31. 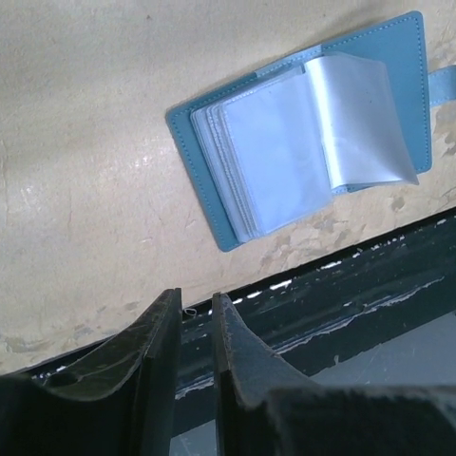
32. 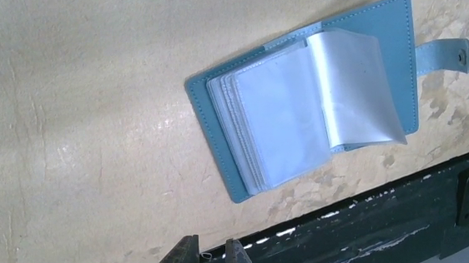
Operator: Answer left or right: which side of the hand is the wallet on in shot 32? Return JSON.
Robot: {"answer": "right"}
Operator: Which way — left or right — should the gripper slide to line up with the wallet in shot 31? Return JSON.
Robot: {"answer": "right"}
